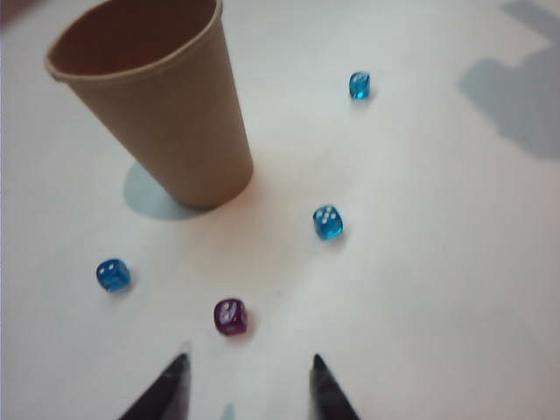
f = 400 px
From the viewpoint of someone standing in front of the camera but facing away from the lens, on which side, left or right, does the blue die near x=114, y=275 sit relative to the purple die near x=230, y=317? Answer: left
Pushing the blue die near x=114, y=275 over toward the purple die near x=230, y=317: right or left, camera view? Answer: right
